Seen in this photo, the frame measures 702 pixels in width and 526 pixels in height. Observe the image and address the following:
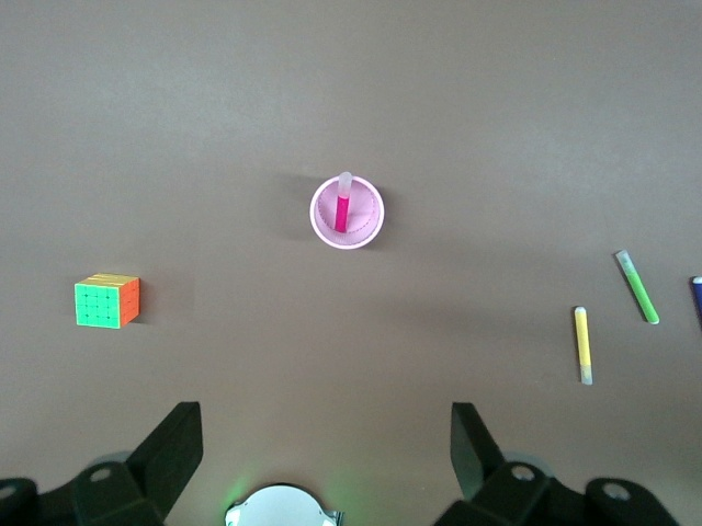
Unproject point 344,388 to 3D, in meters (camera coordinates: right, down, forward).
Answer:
(-0.014, 0.193, 0.678)

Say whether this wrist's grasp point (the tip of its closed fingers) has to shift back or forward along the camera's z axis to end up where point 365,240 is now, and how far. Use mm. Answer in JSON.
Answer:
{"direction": "forward", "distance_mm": 361}

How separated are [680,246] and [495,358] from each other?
32.7cm

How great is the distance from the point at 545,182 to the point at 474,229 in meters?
0.12

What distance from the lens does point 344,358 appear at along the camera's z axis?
667 mm

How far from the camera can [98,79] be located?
0.56 meters

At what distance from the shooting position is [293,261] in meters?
0.63

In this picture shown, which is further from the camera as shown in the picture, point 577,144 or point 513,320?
point 513,320

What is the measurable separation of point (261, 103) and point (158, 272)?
0.942 feet

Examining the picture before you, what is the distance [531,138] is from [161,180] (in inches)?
20.69

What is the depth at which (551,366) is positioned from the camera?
0.68 metres

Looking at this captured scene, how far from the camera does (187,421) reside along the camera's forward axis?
0.14 metres

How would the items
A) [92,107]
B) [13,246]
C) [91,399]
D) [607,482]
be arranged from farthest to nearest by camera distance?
1. [91,399]
2. [13,246]
3. [92,107]
4. [607,482]

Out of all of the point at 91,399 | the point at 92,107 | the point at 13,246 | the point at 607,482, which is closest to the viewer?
the point at 607,482

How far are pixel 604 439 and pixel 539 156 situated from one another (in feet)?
1.62

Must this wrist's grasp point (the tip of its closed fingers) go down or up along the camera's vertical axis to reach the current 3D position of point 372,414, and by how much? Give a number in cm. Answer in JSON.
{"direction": "down", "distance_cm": 17.8}

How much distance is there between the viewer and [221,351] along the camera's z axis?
0.66m

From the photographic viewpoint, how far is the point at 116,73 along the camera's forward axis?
0.56 metres

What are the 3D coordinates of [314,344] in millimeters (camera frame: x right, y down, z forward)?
(-61, 119, 660)

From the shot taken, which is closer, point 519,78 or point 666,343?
point 519,78

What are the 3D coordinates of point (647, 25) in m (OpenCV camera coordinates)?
(0.395, -0.326, 0.567)

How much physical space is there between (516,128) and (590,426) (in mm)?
508

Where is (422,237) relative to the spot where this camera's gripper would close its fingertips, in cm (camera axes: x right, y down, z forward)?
(11.2, -10.7, 46.2)

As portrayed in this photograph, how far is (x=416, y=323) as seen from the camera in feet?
2.16

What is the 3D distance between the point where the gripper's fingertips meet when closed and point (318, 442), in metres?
0.58

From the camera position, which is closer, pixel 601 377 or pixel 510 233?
pixel 510 233

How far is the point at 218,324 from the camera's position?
2.127ft
